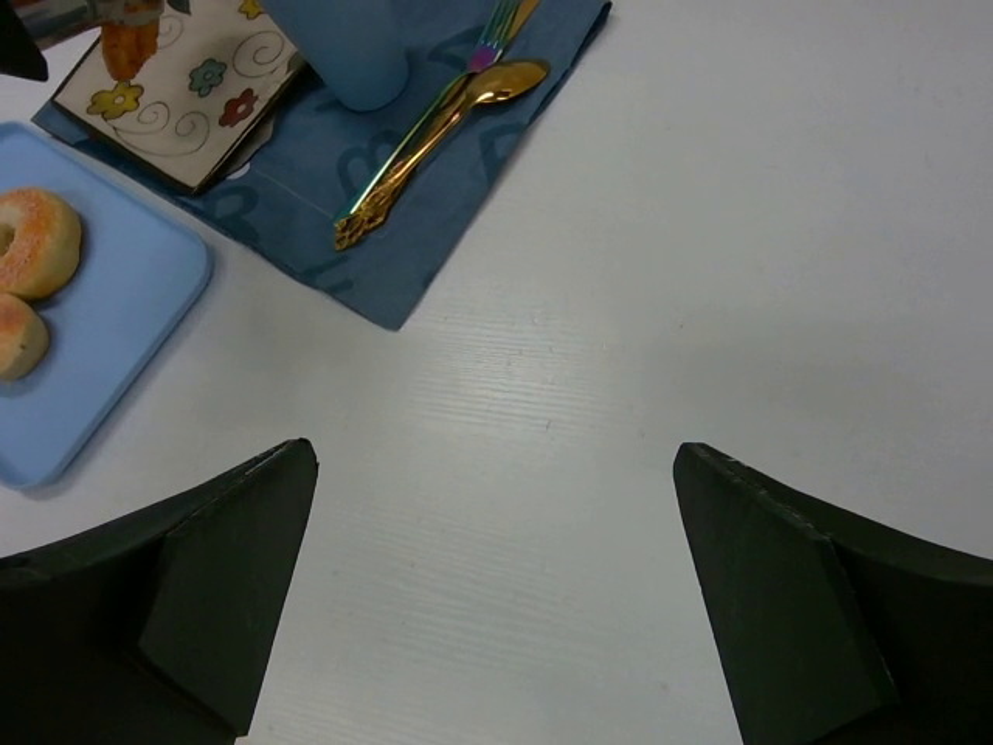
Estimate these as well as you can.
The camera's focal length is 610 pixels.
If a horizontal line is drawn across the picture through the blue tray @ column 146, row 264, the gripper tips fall below it.
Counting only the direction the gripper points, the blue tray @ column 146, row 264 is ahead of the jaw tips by 282 millimetres.
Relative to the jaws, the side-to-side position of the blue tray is 266 millimetres to the left.
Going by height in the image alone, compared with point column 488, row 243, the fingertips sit lower.
